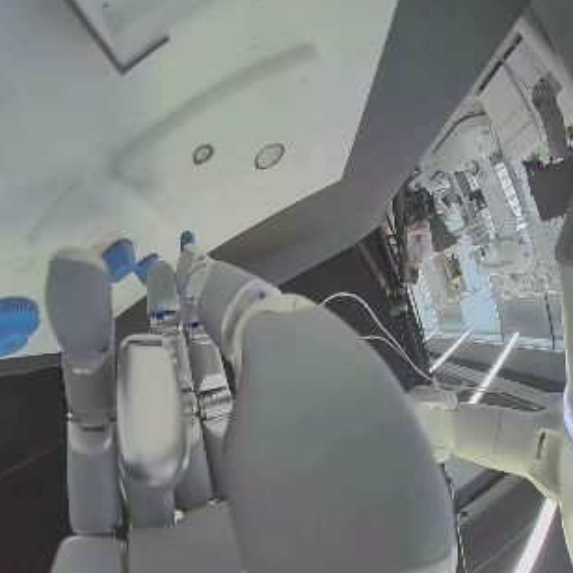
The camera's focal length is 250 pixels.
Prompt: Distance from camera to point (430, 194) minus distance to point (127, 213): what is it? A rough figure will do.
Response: around 2.55 m

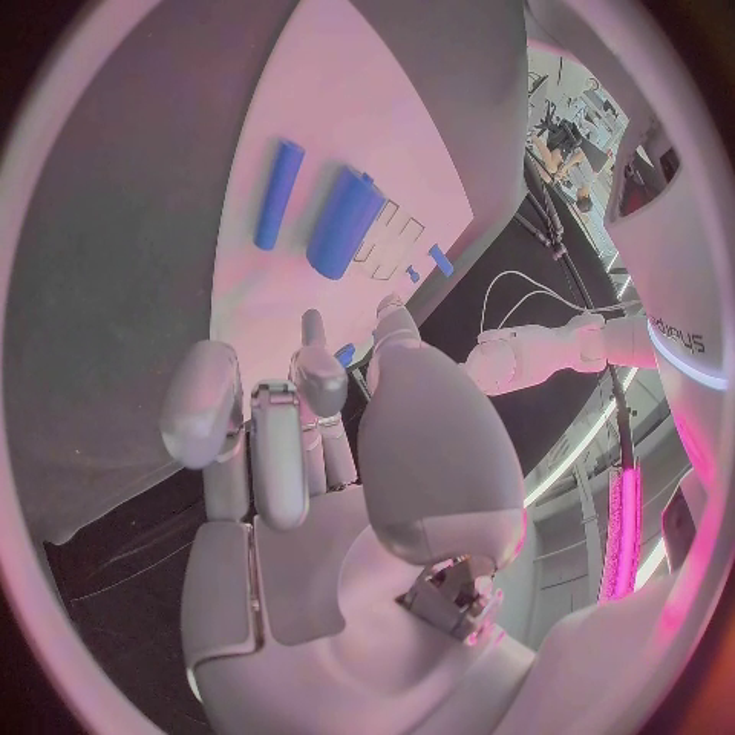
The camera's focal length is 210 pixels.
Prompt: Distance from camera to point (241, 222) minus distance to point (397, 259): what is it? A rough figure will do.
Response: around -0.11 m

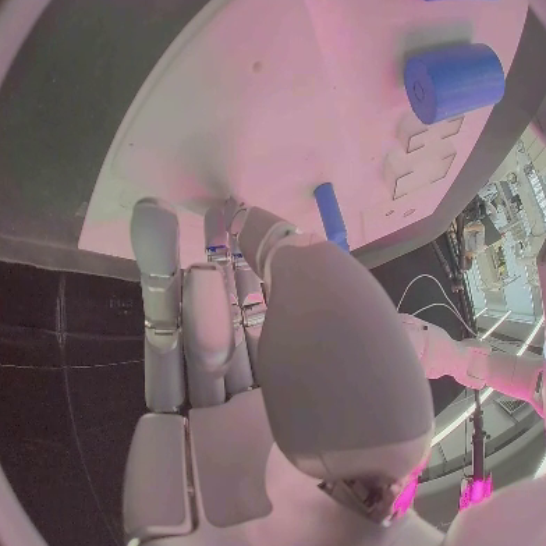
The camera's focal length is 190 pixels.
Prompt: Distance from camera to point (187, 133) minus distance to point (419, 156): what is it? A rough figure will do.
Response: around -0.03 m

